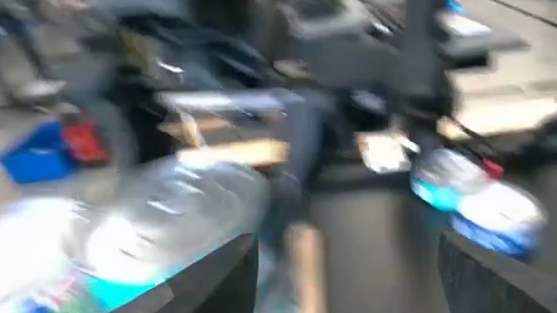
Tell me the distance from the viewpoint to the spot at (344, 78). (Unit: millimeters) 167 mm
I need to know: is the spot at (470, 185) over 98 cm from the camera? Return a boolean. False
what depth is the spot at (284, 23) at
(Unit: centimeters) 22.8 cm
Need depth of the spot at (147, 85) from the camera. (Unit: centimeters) 22.7 cm
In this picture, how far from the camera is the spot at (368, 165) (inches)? 22.1 in
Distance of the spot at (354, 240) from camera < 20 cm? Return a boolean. False
